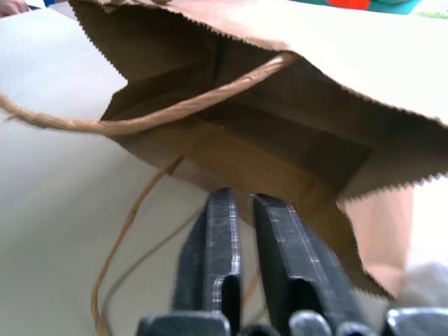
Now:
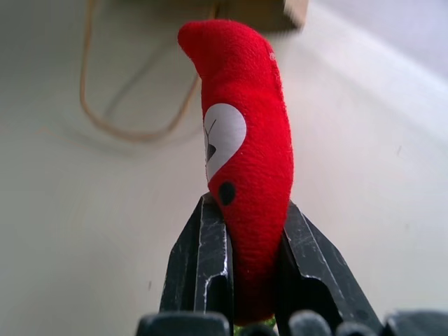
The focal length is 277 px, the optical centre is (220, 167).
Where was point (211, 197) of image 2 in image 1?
on the gripper
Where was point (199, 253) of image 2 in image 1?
on the gripper
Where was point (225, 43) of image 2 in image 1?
moved
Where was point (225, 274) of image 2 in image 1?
on the gripper
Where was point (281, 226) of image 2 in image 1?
on the gripper
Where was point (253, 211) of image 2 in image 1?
moved
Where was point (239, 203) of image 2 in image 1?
moved
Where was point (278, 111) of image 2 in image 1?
moved
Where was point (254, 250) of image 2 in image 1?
moved
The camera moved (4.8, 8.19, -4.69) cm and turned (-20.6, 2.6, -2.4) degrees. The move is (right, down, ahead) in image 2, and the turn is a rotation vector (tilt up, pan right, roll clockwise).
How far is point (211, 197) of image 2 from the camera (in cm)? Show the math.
Same point in image 1: it moves with the camera, so can't triangulate
Depth ≈ 7.5 cm
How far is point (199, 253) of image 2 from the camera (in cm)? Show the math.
Same point in image 1: it moves with the camera, so can't triangulate
Depth ≈ 5.9 cm
